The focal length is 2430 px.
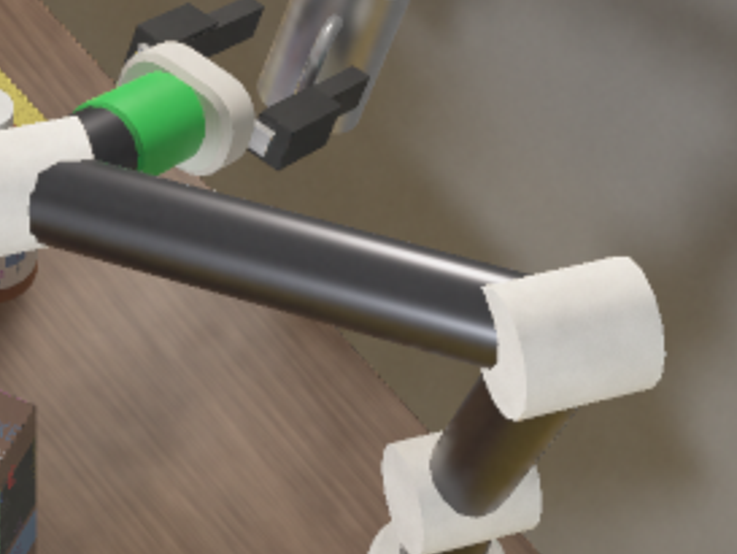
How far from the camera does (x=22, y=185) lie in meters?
1.234

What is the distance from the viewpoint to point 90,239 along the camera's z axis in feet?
4.027

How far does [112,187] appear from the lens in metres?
1.224

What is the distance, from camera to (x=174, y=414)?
1523 mm

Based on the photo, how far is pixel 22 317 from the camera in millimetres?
1554
